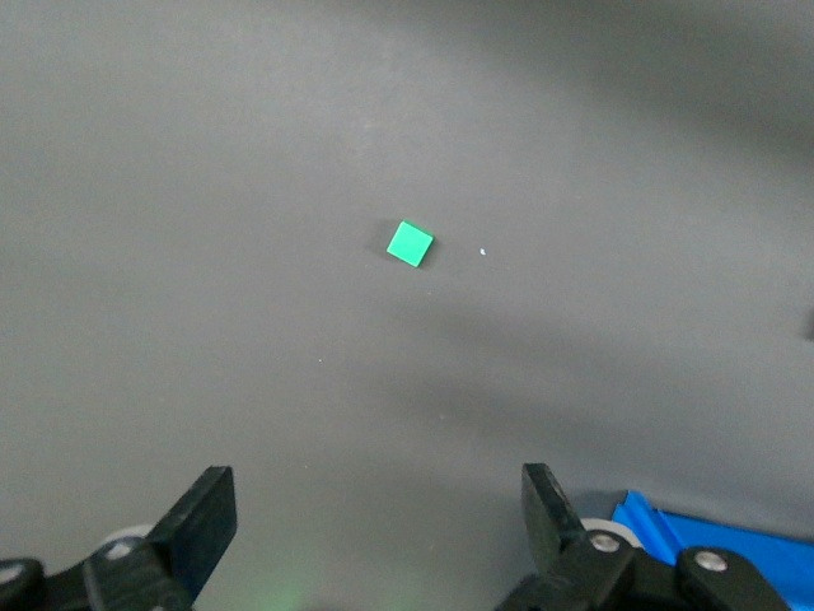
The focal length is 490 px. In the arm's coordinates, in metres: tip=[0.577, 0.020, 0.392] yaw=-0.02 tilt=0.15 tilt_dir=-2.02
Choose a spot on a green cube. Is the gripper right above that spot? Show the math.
Green cube: pixel (410, 243)
Going straight down, the gripper lands at: (423, 286)
Gap right in the image ~ -0.013 m
Gap up in the image ~ 0.050 m
Image right, in the arm's axes = (cos(yaw), sin(yaw)) = (cos(-0.02), sin(-0.02)) = (1.000, -0.020)
Image up, in the arm's axes = (-sin(yaw), cos(yaw)) = (0.020, 1.000)
Move = gap right * image right + gap up * image up = -0.013 * (1.000, -0.020) + 0.050 * (0.020, 1.000) = (-0.012, 0.050) m
Goal = tip + move = (0.577, 0.020) + (-0.012, 0.050) = (0.565, 0.070) m
Distance to move = sqrt((-0.012)**2 + 0.050**2) = 0.051 m
Lined up (within 0.02 m)? 0.051 >= 0.02, so no
